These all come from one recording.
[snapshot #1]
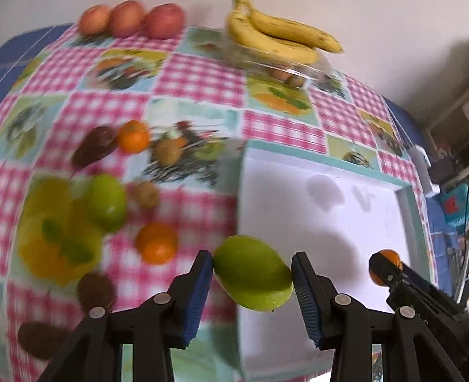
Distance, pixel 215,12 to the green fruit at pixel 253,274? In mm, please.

Measured in 3D, the distance from pixel 215,12 to the green fruit at pixel 253,274 is 485 mm.

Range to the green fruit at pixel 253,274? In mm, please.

From the lens, the green fruit at pixel 253,274 is about 108 mm away.

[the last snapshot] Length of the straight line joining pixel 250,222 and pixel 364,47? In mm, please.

The 3D distance between pixel 250,222 and pixel 364,47 comes to 491 mm.

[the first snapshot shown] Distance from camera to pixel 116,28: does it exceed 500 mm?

No.

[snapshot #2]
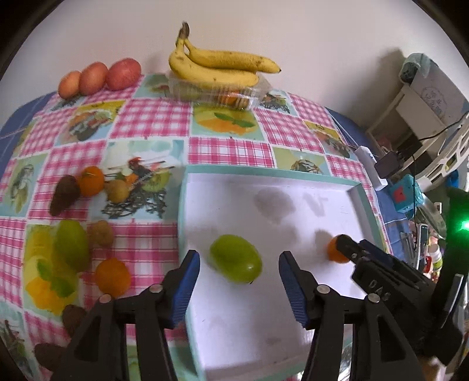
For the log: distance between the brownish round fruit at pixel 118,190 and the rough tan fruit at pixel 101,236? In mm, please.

The brownish round fruit at pixel 118,190 and the rough tan fruit at pixel 101,236 are 52 mm apart.

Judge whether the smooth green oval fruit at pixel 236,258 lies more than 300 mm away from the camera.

No.

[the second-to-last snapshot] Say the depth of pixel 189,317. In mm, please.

Pixel 189,317 lies at roughly 69 mm from the camera.

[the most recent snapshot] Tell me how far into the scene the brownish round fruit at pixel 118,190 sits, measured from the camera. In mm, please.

The estimated depth of the brownish round fruit at pixel 118,190 from the camera is 159 mm.

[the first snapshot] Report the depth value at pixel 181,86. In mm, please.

The range from the camera to pixel 181,86 is 277 mm.

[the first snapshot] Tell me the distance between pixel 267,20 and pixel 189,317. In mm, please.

As the crow flies, pixel 267,20 to pixel 189,317 is 387 mm.

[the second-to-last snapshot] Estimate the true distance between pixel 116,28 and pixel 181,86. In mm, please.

The 3D distance between pixel 116,28 and pixel 181,86 comes to 211 mm.

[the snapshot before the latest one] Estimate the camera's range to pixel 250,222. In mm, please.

By my estimate, pixel 250,222 is 221 mm from the camera.

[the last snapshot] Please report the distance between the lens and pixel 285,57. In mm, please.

From where the picture was taken, pixel 285,57 is about 325 mm away.

